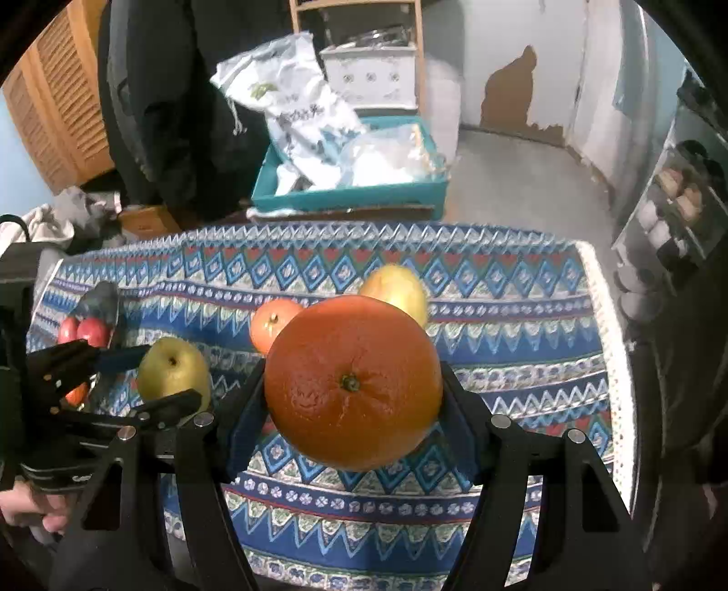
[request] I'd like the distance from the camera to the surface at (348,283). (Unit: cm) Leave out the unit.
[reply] 32.6
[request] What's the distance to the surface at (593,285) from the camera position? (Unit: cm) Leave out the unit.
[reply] 25.4
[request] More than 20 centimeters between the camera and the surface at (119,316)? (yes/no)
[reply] Yes.
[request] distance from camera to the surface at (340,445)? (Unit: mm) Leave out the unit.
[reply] 77
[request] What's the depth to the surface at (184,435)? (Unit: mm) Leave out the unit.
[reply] 64
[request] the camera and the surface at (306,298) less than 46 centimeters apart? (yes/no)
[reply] Yes.
